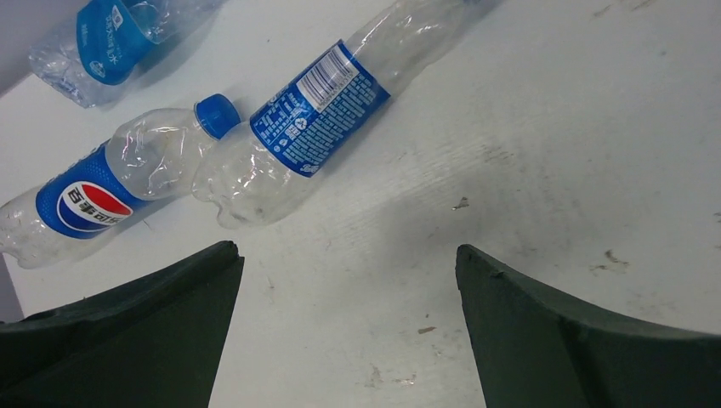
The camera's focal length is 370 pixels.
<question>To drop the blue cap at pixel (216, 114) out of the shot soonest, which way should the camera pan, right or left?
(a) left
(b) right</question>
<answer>(b)</answer>
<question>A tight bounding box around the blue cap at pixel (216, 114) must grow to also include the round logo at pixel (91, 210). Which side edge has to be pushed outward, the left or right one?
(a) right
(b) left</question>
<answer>(b)</answer>
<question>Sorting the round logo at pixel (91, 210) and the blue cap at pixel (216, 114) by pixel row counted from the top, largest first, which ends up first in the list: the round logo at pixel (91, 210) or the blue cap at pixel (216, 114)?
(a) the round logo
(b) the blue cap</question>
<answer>(a)</answer>
